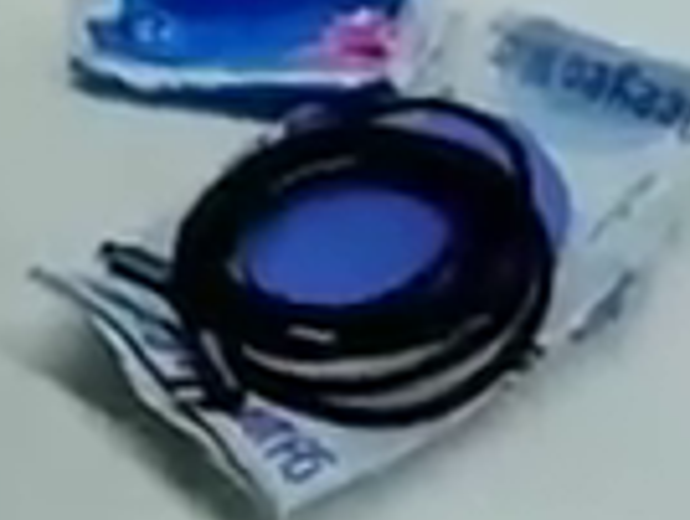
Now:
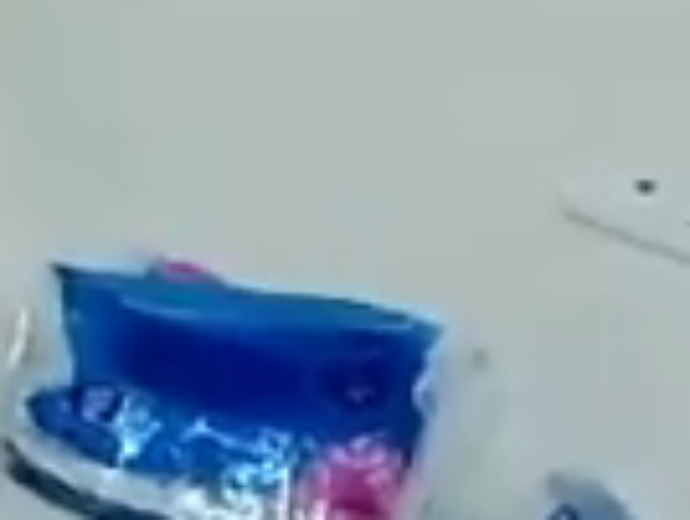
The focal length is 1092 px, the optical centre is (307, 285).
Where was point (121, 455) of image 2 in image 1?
[167, 56]
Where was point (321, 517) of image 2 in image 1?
[334, 60]
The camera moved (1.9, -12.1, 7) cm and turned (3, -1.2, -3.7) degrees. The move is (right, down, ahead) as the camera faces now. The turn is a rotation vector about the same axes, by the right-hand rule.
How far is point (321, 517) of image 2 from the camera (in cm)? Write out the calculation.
Match in image 1: (334, 60)
Lens distortion: small
With the camera's turn undone = (334, 60) rotated by (-3, 1.2, 3.7) degrees = (369, 122)
Parallax in y = 122 − 517 = -395 px
Pixels from centre = 122 − 285 = -163 px
Depth = (focal length × move down − pixels from centre × move ahead) ÷ parallax = (1092 × (-12.1) − (-163) × 7) ÷ (-395) = (-13213.2 − (-1141)) ÷ (-395) = -12072.2 ÷ (-395) = 30.6 cm
